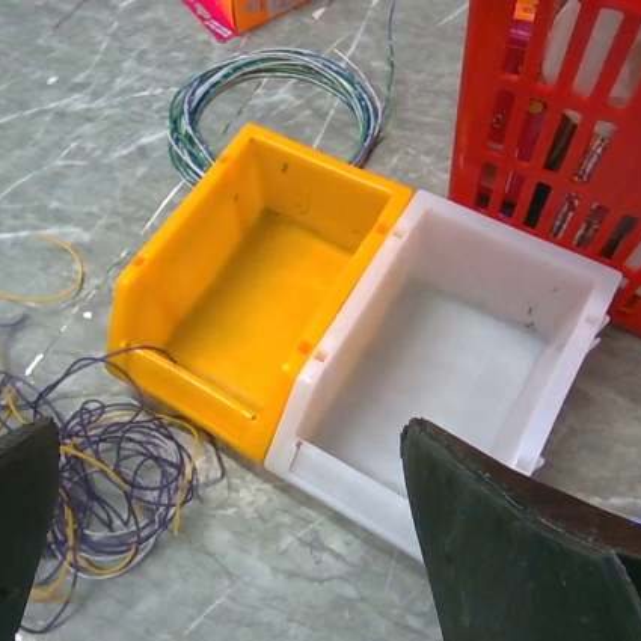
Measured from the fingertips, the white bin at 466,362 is 275 mm away.
